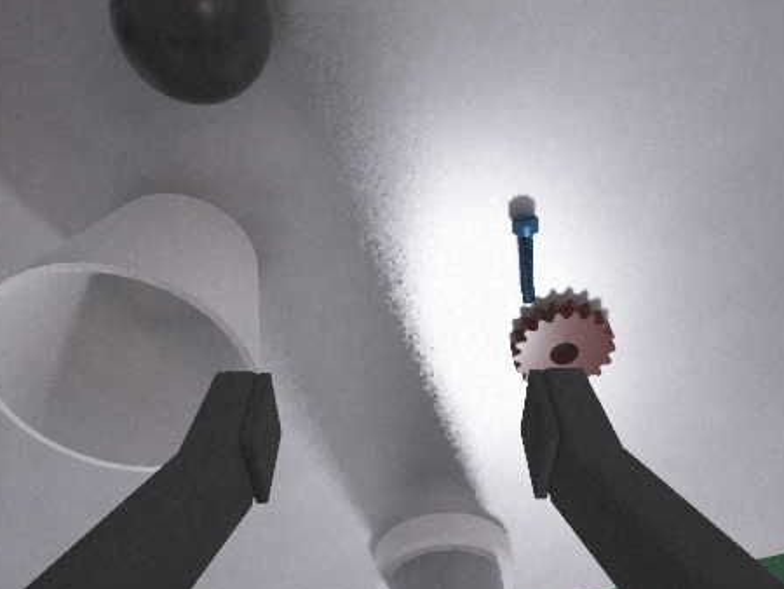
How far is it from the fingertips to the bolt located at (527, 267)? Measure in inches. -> 6.0 in, roughly.
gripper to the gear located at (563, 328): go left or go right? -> The gear located at (563, 328)? right.
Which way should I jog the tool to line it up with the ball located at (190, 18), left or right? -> Left, that's it.
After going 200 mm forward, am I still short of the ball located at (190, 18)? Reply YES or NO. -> NO.
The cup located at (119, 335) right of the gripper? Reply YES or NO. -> NO.
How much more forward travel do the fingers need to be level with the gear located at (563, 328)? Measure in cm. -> Around 13.0 cm to go.
